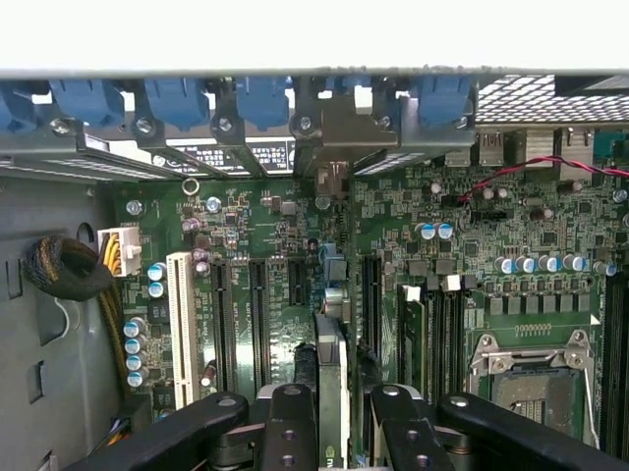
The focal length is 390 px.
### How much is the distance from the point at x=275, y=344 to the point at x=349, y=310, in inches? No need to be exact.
~3 in.

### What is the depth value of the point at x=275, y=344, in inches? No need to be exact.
~8 in.

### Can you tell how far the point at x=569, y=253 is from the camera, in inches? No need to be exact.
~9 in.

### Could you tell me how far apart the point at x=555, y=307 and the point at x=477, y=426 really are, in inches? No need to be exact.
~6 in.

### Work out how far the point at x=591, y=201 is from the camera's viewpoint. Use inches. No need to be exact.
~9 in.

